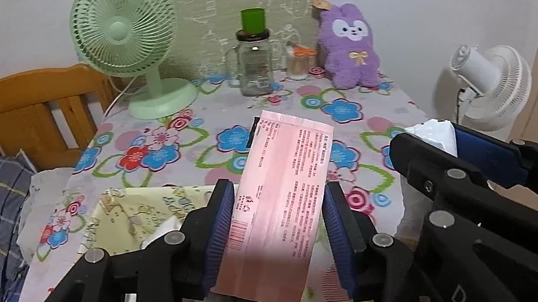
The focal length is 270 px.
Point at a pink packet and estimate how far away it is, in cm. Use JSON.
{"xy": [281, 187], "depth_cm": 12.0}
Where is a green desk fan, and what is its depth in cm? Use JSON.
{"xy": [123, 17], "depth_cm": 39.4}
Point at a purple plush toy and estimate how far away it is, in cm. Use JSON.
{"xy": [345, 33], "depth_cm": 61.1}
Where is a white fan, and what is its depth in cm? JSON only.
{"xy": [499, 77], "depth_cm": 61.7}
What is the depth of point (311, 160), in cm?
12.9
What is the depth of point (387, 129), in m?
0.484
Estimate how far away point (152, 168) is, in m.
0.421
